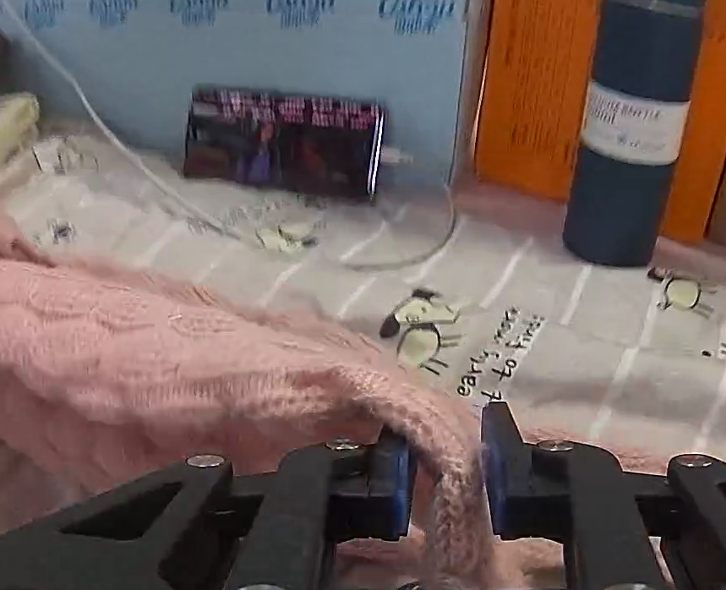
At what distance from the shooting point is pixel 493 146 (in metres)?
0.483

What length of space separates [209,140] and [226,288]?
0.177m

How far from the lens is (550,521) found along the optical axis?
86 mm

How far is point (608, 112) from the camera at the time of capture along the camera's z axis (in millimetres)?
342

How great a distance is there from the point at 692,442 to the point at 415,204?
269mm

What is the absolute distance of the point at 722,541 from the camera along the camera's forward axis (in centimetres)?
6.0

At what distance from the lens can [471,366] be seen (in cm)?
28.7

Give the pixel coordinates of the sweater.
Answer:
[69, 330]

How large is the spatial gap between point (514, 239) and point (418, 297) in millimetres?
110

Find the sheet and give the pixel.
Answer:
(720, 381)

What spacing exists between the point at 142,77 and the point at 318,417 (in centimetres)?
43.9

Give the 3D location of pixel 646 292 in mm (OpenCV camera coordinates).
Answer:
(171, 0, 355)

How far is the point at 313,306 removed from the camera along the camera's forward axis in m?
0.327

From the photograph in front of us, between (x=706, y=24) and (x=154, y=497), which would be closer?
(x=154, y=497)

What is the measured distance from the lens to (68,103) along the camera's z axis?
50.6cm

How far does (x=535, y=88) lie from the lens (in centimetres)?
44.2

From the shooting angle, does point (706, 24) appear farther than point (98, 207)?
No

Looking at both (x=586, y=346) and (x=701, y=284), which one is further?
(x=701, y=284)

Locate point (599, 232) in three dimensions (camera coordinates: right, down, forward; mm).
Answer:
(150, -39, 381)
